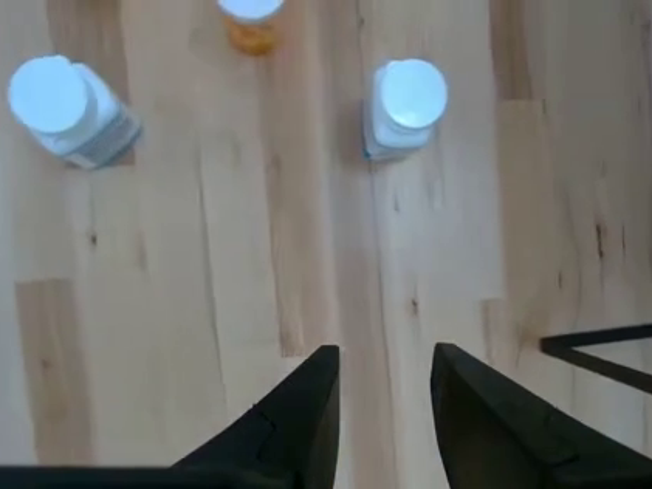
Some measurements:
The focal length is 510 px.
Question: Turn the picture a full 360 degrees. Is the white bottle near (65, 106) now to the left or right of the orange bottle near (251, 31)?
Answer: left

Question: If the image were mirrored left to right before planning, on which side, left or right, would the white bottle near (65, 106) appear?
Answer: right

